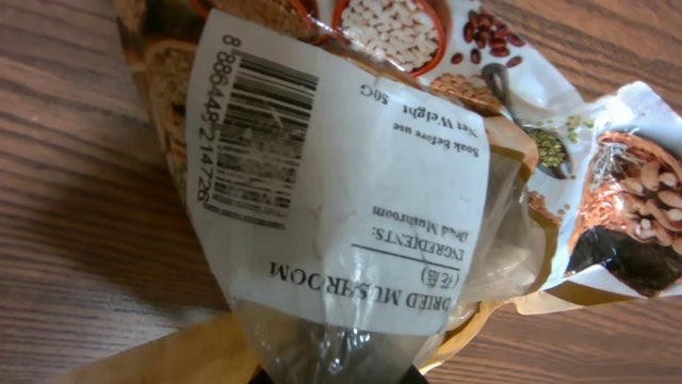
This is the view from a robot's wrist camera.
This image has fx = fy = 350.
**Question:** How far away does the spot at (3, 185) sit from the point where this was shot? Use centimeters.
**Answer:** I'd estimate 11.4 centimeters.

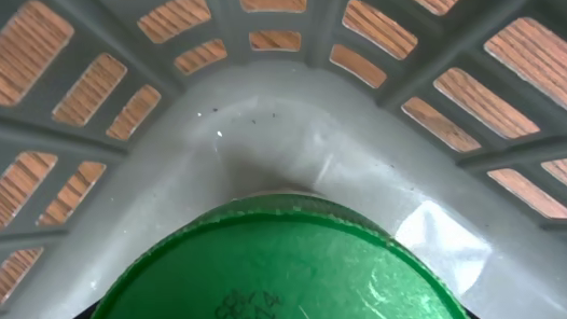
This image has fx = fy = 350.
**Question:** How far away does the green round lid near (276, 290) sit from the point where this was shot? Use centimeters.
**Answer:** I'd estimate 5.3 centimeters.

